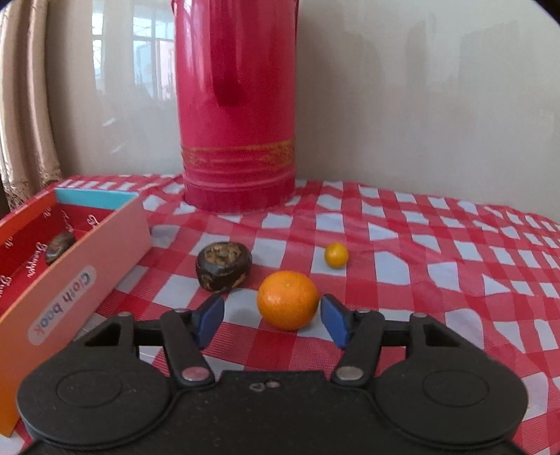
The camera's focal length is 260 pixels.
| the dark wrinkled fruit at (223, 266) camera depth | 18.6 centimetres |
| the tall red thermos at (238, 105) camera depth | 23.3 centimetres |
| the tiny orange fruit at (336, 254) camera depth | 20.9 centimetres |
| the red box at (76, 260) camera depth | 14.4 centimetres |
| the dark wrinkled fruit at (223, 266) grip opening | 4.2 centimetres |
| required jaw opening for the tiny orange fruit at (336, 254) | 2.1 centimetres |
